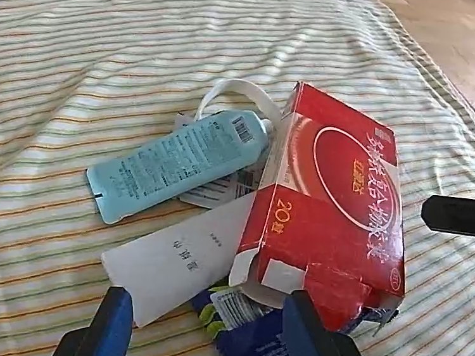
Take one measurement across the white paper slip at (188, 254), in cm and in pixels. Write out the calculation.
Real size ≈ 3.7 cm
Edge pixels: (176, 224), (203, 291)
Size in the image = √((203 − 176)² + (291 − 224)²) = 72 px
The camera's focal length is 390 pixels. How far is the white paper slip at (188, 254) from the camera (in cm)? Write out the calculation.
Depth = focal length × real size ÷ size in the image = 390 × 3.7 ÷ 72 = 20.0 cm
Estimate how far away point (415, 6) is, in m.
1.196
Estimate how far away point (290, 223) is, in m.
0.171
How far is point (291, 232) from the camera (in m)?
0.169
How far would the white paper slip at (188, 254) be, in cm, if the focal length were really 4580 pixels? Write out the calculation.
Depth = focal length × real size ÷ size in the image = 4580 × 3.7 ÷ 72 = 235.4 cm
